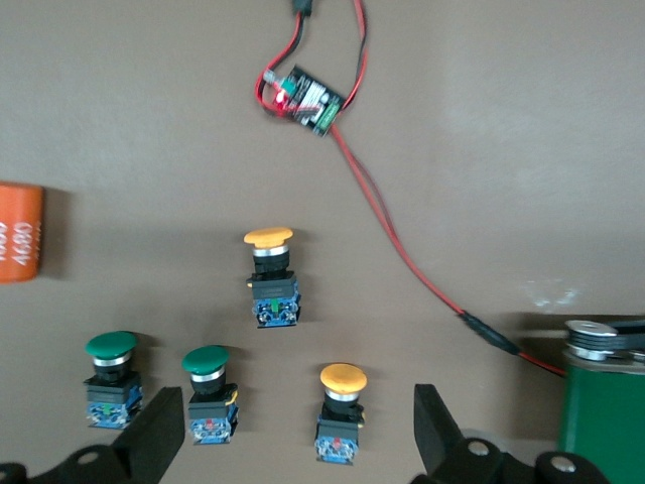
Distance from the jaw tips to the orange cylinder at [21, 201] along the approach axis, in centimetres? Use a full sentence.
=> The remaining forward travel before the fingers are even with the orange cylinder at [21, 201] is 15 cm.
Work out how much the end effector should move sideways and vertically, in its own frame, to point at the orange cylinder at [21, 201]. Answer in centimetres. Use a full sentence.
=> To line the gripper up with the orange cylinder at [21, 201] in its own frame, it should move 23 cm left and 9 cm up.
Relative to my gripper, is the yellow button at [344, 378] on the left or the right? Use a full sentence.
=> The yellow button at [344, 378] lies to the gripper's right.
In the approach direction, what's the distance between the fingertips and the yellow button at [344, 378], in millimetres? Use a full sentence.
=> Measured along the approach axis, the fingertips are short of the yellow button at [344, 378] by 154 mm.
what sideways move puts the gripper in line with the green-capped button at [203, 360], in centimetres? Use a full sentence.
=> The lateral move that lines the hand up with the green-capped button at [203, 360] is 9 cm left.
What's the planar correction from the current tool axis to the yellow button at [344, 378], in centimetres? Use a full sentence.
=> The alignment correction needed for the yellow button at [344, 378] in the gripper's frame is 3 cm right and 6 cm down.
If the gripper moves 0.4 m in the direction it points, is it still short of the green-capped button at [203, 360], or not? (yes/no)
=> no
